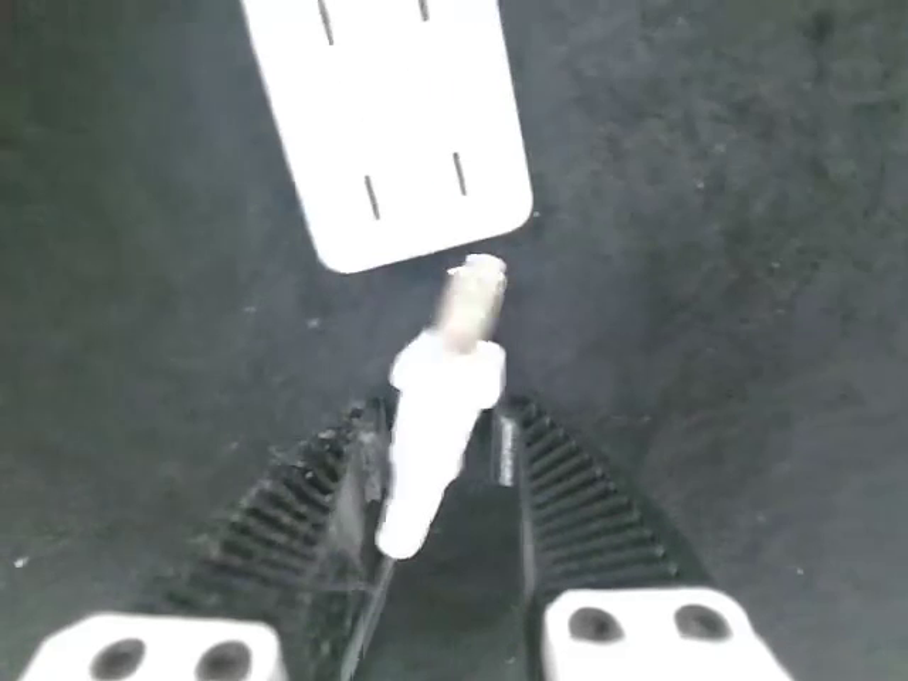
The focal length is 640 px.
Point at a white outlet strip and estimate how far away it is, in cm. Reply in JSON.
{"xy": [390, 129], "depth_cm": 8.1}
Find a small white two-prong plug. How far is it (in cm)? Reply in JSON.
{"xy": [433, 427], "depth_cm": 10.8}
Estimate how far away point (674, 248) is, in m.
0.11
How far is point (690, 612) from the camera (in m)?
0.08
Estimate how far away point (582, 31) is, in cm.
9.8
